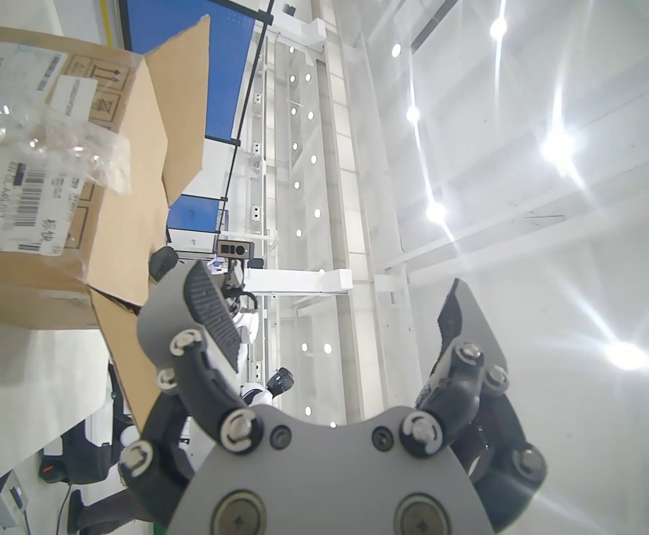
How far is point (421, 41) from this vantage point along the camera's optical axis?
4571 millimetres

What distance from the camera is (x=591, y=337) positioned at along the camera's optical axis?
8.409 feet

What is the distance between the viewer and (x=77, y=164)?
16.8cm

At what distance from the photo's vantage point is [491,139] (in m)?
3.771

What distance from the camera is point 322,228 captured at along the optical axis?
20.778 ft

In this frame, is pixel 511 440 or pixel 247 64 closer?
pixel 511 440

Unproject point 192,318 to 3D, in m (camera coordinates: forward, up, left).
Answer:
(0.083, -0.018, 0.048)

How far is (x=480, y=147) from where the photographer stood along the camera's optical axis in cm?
391.6

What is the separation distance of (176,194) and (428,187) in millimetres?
4960

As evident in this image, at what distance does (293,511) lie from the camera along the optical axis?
47mm

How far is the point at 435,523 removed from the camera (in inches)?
1.74

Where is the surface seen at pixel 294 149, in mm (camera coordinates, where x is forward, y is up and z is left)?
(7081, 3492, 1073)

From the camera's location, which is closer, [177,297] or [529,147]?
[177,297]

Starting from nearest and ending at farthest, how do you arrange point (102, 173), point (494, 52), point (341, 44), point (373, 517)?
point (373, 517), point (102, 173), point (494, 52), point (341, 44)

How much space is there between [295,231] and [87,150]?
686.1 cm

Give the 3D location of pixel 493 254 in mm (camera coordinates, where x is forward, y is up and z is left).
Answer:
(4005, 223, -2714)

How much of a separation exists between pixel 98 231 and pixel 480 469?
0.252m

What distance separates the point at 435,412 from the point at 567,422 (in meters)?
4.119

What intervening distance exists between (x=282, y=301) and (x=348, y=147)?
15.268 feet

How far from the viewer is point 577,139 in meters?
3.073

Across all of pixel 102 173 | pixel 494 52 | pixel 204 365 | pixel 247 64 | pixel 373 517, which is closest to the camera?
pixel 373 517

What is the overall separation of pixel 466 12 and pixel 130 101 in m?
6.151

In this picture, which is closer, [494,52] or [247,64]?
[247,64]
